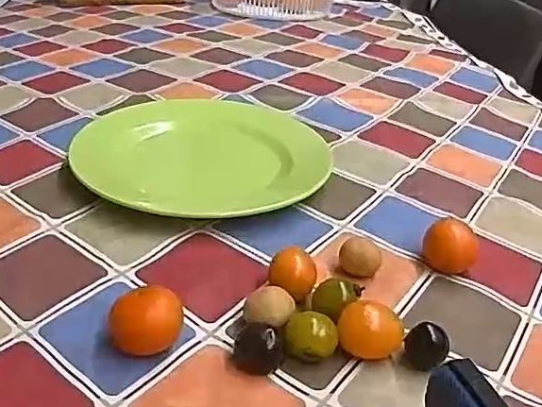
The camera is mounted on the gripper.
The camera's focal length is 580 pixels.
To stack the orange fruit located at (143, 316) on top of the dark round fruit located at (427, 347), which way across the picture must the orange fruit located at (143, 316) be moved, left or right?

right

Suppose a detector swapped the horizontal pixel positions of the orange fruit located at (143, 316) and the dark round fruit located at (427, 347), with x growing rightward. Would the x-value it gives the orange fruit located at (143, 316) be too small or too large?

too large

